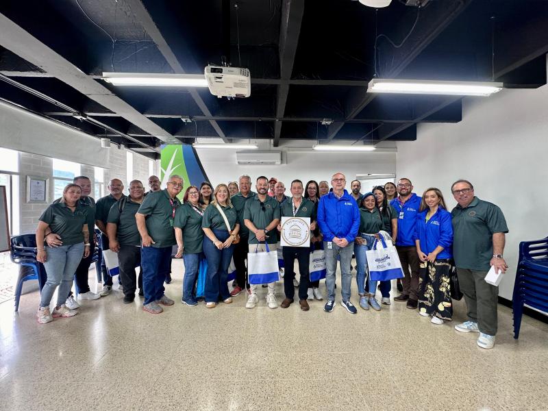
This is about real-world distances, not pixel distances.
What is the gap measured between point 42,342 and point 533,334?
17.8 ft

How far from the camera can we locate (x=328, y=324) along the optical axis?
2.86m

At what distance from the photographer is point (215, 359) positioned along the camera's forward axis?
7.32ft

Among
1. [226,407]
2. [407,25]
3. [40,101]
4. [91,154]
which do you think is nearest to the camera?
[226,407]

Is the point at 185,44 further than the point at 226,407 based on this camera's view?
Yes

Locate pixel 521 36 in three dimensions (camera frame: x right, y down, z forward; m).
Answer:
(2.85, -1.95, 2.72)

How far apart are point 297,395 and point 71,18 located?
178 inches

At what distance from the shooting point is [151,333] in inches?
106

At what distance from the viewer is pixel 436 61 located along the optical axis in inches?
125

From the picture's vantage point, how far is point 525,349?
2.41m

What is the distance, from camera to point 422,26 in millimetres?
2402

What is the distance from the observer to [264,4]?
260 cm

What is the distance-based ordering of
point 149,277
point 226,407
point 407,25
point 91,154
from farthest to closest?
1. point 91,154
2. point 149,277
3. point 407,25
4. point 226,407

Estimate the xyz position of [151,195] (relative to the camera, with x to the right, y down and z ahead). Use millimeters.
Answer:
(-1665, -135, 3193)

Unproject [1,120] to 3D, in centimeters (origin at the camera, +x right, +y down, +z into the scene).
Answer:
(-454, -142, 394)

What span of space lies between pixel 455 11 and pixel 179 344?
162 inches

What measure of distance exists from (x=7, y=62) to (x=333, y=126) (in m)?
5.39

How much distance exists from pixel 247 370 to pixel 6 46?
164 inches

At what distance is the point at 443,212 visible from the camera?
9.37 feet

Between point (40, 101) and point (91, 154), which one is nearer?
point (40, 101)

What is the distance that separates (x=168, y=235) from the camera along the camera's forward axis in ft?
10.6

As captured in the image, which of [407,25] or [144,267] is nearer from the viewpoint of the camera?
[407,25]

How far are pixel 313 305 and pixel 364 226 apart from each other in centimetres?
134
